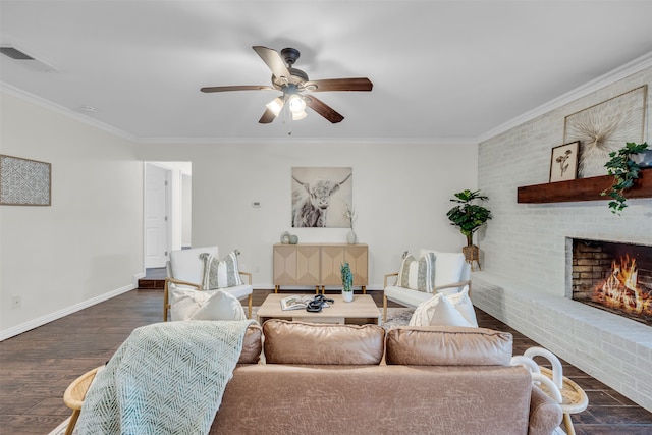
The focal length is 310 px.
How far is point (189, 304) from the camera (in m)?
1.875
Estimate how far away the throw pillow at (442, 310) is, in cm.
176.5
